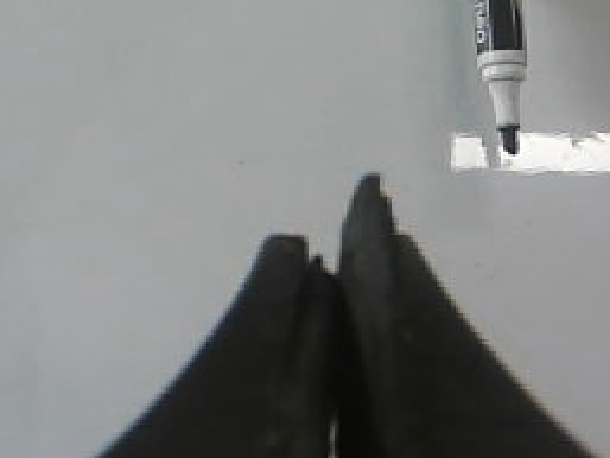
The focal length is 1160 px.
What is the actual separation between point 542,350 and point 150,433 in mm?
291

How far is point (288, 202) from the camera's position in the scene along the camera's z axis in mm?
367

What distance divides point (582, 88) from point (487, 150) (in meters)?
0.036

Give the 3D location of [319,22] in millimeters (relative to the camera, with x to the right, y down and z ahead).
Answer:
(4, -66, 368)

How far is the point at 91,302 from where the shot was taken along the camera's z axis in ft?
1.213

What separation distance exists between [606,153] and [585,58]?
0.031 meters

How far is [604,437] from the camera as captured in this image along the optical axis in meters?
0.362

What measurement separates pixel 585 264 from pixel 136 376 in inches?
5.58

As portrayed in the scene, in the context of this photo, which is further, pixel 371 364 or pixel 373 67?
pixel 373 67

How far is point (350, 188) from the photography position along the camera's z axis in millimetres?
367

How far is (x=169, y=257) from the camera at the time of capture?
369 mm

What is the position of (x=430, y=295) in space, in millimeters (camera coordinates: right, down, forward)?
(12, 6, 109)

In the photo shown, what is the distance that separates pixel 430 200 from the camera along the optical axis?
1.200 ft

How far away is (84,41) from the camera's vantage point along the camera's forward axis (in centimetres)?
37.1

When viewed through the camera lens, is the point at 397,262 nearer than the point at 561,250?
Yes

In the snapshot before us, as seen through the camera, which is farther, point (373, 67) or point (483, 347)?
point (373, 67)

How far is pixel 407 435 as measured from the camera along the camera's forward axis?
8.6cm

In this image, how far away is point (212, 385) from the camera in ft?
0.308

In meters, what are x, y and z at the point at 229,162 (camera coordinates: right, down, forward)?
(-0.024, -0.021, 0.368)

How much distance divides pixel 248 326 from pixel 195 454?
2.6cm

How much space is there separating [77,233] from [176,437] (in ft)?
0.960
